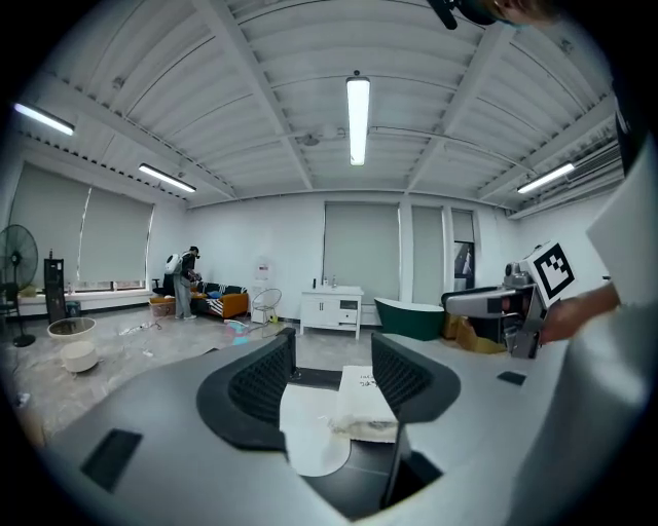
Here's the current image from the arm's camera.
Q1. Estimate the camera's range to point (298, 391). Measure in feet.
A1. approx. 1.4ft

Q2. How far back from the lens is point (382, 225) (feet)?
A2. approx. 9.6ft

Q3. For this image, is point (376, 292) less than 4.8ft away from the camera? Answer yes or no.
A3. no

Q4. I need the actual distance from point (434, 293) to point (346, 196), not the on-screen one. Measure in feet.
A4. approx. 8.6ft

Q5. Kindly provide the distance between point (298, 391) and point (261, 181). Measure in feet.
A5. approx. 11.2ft

